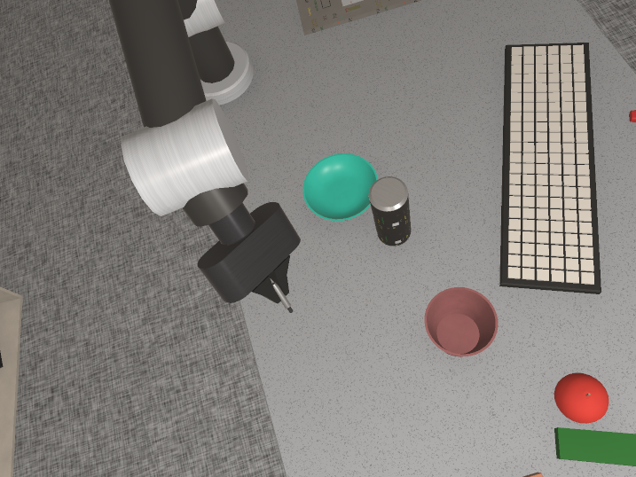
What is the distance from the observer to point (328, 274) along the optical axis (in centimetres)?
82.3

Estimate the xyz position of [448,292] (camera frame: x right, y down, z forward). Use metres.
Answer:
(0.174, 0.072, 0.701)

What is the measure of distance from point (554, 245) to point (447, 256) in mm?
149

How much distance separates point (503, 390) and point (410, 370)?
12.5cm

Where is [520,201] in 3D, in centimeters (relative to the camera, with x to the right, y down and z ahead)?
(30.3, -5.5, 79.1)

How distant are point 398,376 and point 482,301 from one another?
0.528ft

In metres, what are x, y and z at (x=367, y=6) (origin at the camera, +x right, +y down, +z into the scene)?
(0.095, -0.447, 1.010)

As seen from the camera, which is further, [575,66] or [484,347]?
[575,66]

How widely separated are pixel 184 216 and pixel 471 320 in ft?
4.677

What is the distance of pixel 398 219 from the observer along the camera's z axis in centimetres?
73.1

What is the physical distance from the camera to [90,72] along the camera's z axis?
2366 mm

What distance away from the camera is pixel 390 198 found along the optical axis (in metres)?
0.704

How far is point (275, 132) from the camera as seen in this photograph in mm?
949

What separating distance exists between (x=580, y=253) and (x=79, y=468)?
1.635m

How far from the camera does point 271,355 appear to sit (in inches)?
31.06

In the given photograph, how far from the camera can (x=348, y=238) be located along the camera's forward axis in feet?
2.755

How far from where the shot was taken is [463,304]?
2.396 ft

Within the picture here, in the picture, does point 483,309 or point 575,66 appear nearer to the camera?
point 483,309

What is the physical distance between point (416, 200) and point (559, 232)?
0.698 ft

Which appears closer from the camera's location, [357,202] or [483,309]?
[483,309]

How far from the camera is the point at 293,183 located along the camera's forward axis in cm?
90.0
